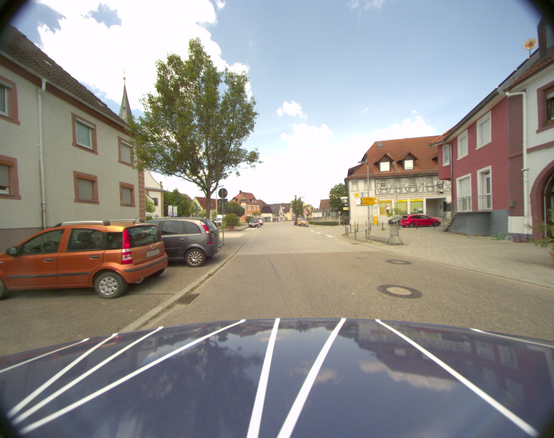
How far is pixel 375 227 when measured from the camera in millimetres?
25813

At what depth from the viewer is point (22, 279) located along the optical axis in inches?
146

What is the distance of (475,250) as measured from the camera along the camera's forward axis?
324 inches

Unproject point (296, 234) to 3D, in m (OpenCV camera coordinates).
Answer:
(1.76, 1.26, 18.29)

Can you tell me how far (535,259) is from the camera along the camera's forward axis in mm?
6458

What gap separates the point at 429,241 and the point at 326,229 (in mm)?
12490

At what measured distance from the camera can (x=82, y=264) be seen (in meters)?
3.75

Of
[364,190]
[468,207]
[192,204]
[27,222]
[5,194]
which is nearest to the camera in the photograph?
[5,194]

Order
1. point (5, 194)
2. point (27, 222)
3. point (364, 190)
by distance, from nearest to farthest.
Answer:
point (5, 194), point (27, 222), point (364, 190)

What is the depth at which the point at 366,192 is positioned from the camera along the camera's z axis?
30067 millimetres

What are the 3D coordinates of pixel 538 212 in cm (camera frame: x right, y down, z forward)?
(1206, -41, 900)

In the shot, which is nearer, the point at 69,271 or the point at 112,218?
the point at 69,271

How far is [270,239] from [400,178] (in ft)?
81.5

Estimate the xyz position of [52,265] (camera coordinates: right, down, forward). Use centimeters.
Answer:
(-435, 85, 375)

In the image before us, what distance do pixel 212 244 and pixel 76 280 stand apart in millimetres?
3277

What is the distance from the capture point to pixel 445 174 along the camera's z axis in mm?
16603

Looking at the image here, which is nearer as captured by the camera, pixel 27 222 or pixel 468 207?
pixel 27 222

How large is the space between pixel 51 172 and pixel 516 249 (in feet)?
63.8

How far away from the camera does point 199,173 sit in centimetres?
964

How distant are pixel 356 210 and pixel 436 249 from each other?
22.4 metres

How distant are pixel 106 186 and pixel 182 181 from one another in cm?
547

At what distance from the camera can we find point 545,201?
8946 millimetres
